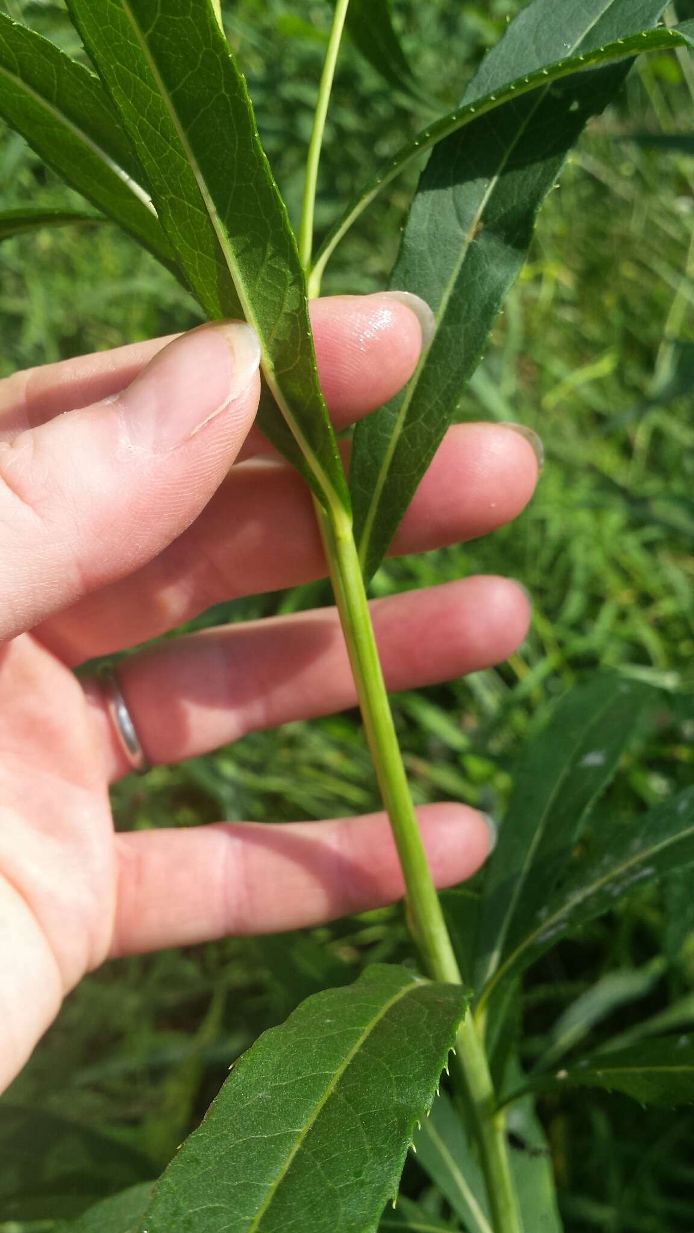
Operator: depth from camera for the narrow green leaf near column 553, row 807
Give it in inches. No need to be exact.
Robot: 9 inches
